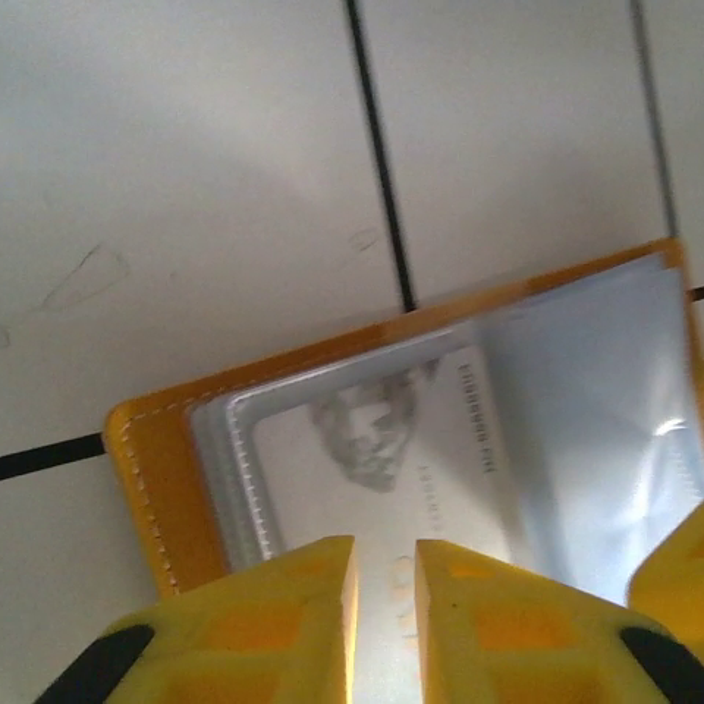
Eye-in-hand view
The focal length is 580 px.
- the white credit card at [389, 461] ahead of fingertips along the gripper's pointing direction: 0.028 m.
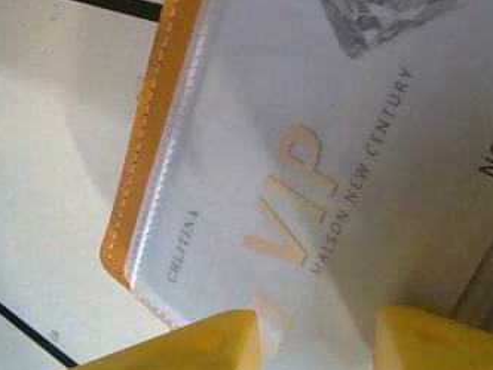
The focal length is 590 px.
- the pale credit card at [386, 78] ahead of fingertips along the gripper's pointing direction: 0.012 m.
